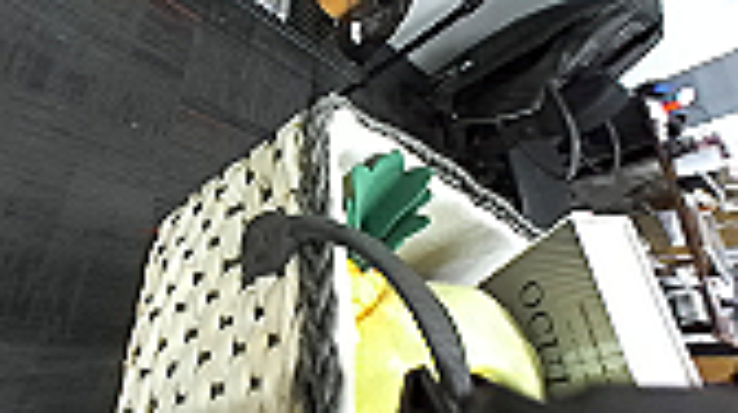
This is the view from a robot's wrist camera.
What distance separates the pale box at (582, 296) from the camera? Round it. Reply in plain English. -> Maybe 34 cm.
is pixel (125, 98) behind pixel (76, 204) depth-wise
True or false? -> true
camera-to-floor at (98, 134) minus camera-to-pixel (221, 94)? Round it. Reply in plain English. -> Just about -25 cm.
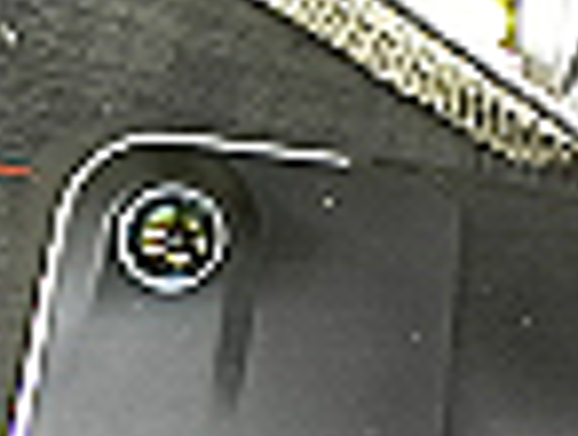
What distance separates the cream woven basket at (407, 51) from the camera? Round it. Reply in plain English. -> Maybe 60 cm.
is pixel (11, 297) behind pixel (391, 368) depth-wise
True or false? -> true
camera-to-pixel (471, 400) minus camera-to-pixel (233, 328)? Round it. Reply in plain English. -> Just about 7 cm.
